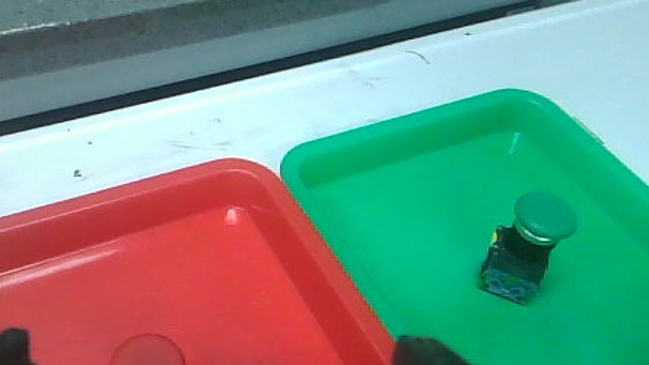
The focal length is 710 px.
[request] Of the red cap near (148,364) and the green button near (547,221), which one is farther from the camera? Return JSON.
[reply] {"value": "green button"}
[request] What's the green button near (547,221)'s width (mm)? Return JSON.
[reply] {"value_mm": 38}
[request] For this image, determine the depth of the red tray near (203,254). [mm] Return JSON.
[reply] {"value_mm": 503}
